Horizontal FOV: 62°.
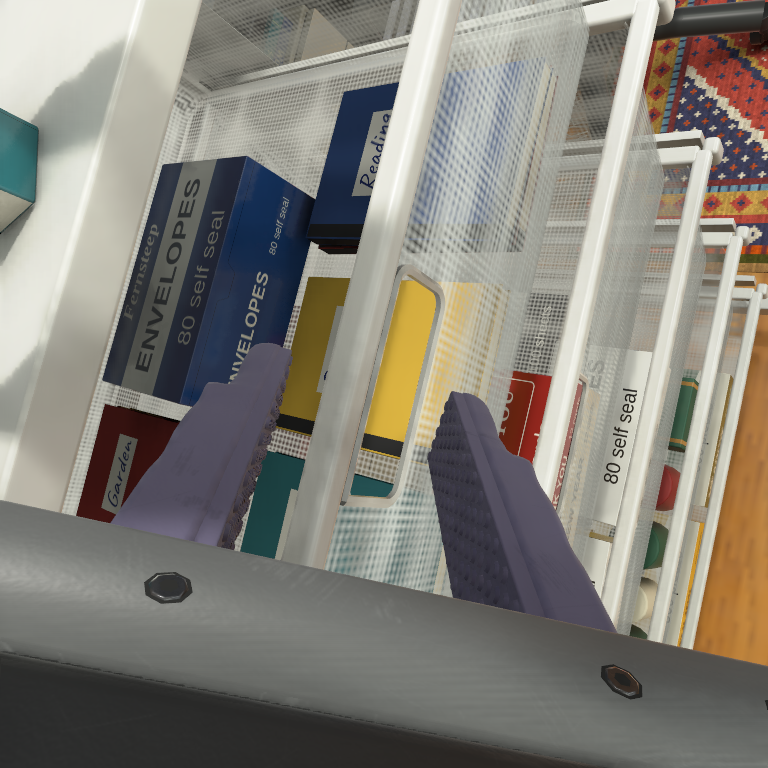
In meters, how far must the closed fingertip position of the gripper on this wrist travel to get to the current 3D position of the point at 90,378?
0.080

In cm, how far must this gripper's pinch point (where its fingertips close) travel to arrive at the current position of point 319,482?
3.9

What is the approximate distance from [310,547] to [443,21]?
188 millimetres

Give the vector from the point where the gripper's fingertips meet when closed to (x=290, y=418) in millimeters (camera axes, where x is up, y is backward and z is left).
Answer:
(-17, -249, 58)

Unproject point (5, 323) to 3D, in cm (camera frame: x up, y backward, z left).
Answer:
(1.8, -19.0, 11.4)

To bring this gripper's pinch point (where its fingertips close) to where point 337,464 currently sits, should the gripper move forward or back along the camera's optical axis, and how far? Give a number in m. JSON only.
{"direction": "forward", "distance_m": 0.027}

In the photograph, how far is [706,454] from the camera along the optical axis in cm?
93.3

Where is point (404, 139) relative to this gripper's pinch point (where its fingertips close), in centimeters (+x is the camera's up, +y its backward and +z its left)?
(9.1, -3.4, -1.3)

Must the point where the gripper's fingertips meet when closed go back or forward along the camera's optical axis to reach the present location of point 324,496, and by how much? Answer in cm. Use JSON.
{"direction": "forward", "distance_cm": 2.5}

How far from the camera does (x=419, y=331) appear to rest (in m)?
0.385

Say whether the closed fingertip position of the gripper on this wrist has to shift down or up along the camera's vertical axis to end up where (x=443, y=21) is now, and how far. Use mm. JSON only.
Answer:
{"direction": "up", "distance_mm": 134}

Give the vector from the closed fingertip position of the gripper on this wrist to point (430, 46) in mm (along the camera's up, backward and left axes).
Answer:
(125, -36, -23)

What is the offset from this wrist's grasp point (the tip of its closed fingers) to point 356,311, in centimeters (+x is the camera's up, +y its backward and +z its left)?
(3.1, -3.1, 0.3)

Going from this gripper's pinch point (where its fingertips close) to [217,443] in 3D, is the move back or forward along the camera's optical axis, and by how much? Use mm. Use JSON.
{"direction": "back", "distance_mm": 69}

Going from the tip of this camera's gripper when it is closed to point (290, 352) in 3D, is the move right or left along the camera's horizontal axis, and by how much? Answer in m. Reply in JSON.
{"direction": "left", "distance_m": 0.020}

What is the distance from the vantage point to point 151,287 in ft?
1.489

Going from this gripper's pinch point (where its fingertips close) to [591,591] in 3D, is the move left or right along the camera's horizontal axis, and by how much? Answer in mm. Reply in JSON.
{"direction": "right", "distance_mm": 41}

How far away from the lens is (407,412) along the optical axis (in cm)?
37.9
